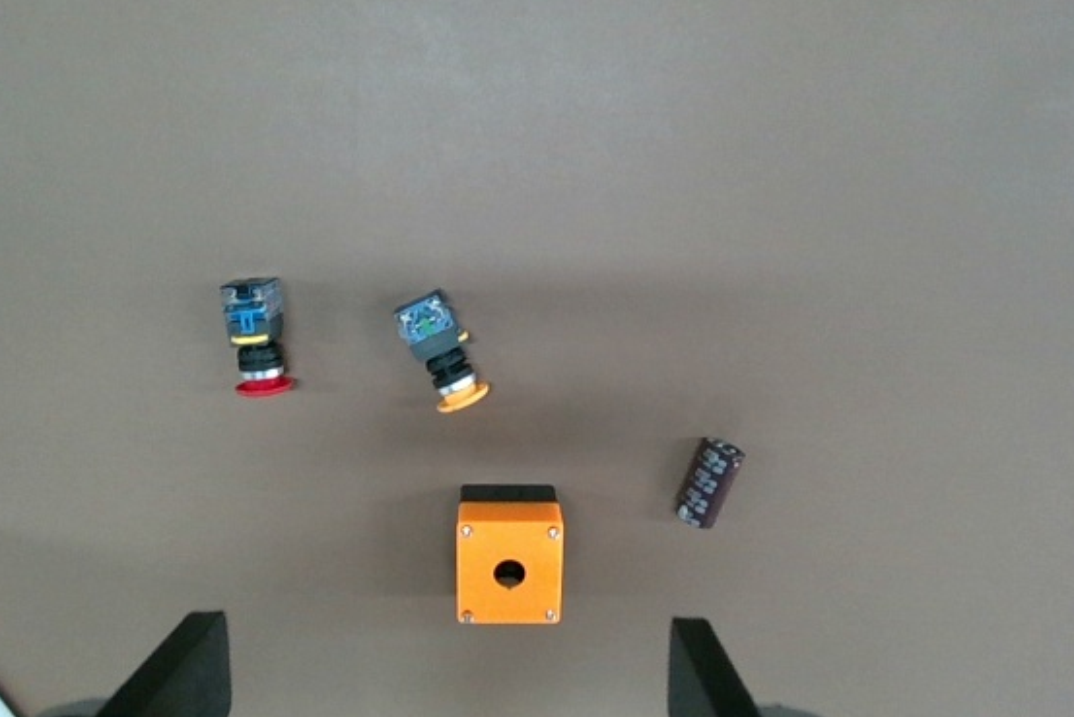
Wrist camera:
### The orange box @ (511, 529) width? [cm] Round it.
7 centimetres.

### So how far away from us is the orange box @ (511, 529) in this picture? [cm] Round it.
51 centimetres.

